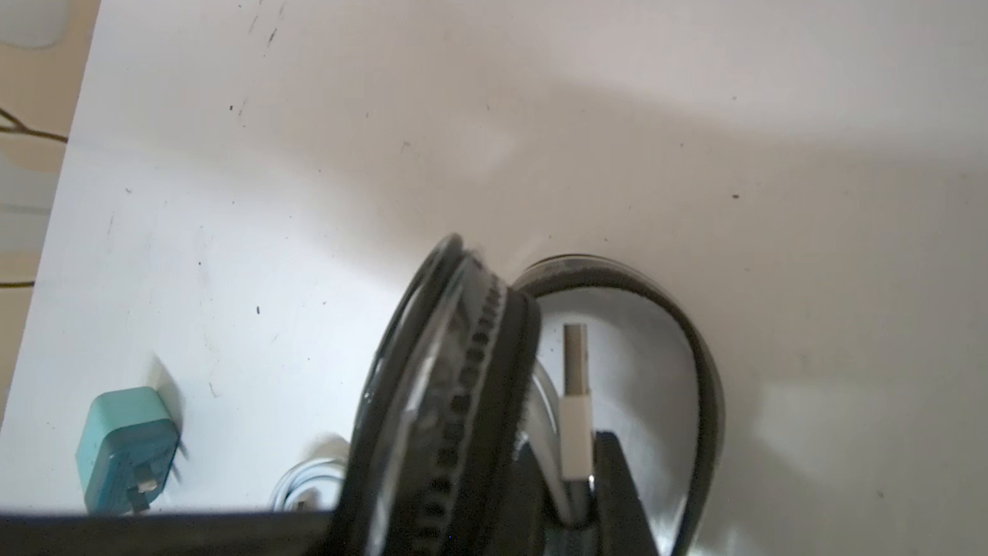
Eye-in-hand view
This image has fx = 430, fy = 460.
the light teal plug adapter at 127,446 L-R distance from jaws: 21.6 cm to the left
remaining stroke from the gripper tips to the light teal plug adapter at 127,446: 8.0 cm
